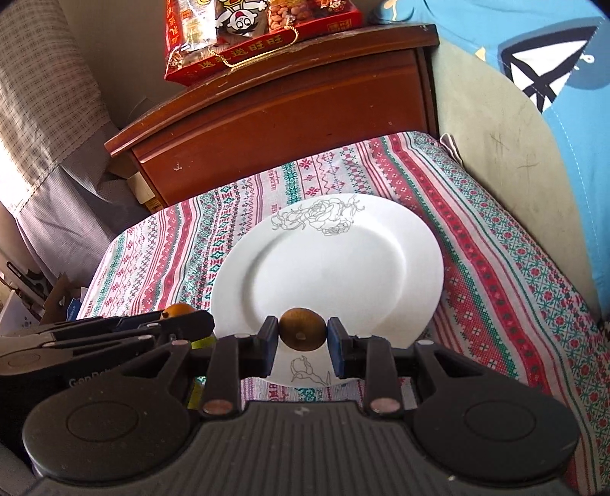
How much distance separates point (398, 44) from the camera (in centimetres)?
25.5

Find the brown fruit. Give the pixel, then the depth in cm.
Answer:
(302, 335), 13.7 cm

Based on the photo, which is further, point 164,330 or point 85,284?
point 85,284

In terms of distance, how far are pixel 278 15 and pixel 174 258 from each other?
0.446 m

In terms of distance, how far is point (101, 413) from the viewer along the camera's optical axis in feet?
0.145

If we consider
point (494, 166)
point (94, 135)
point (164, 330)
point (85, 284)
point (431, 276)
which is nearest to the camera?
point (164, 330)

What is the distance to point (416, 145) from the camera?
34.2cm

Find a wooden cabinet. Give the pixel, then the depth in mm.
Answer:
[286, 115], 340 mm

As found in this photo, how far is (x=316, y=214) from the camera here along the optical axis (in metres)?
0.297

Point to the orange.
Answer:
(179, 310)

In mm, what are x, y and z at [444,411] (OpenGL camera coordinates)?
(32, -34, -50)

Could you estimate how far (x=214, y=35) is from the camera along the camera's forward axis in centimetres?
38.8

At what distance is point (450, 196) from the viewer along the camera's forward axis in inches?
10.08

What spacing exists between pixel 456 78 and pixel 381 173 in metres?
0.155

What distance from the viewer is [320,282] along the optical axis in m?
0.242

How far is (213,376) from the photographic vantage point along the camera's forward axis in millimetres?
69

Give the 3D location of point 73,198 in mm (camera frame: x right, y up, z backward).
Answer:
(-492, 125, -458)

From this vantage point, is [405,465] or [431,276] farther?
[431,276]

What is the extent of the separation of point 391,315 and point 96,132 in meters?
0.713

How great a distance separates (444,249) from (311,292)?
0.393ft
